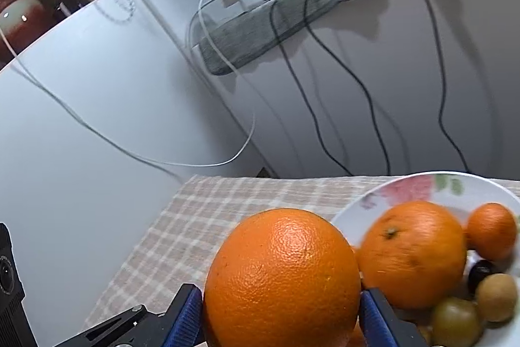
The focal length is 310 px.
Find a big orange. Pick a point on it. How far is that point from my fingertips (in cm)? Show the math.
Where the fingertips would meet: at (280, 298), depth ~ 12.9 cm
Big orange: at (281, 282), depth ~ 9.8 cm
Forward = object depth - fingertip depth = 9.8 - 12.9 = -3.1 cm
Right of the fingertips ~ 0.0 cm
Down from the fingertips ~ -1.4 cm
Straight-line distance = sqrt(forward**2 + right**2 + down**2) = sqrt((-3.1)**2 + 0.0**2 + (-1.4)**2) = 3.4 cm
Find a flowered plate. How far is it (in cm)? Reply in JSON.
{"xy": [504, 345], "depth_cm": 12.2}
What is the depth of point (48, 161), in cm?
37.9
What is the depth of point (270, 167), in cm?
71.2
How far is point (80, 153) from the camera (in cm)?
41.9
